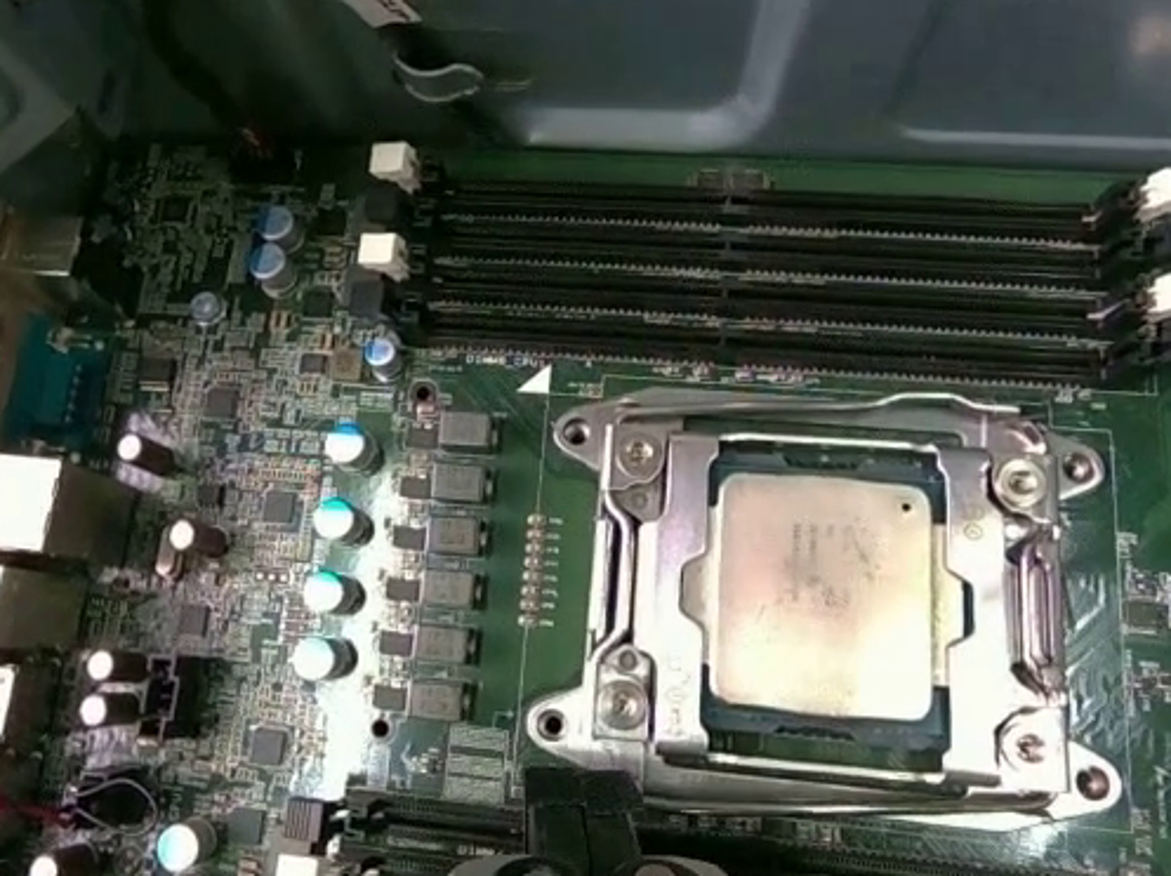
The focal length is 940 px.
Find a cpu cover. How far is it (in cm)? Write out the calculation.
Position in the image: (665, 547)
Edge pixels: (822, 816), (829, 401)
Apparent span = √((829 - 822)² + (816 - 401)²) = 415 px
True span ≈ 7.5 cm
Distance from the camera = focal length · true span / apparent span = 940 · 7.5 / 415 = 17.0 cm
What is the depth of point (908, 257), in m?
0.185
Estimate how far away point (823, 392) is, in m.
0.182
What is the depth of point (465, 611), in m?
0.177
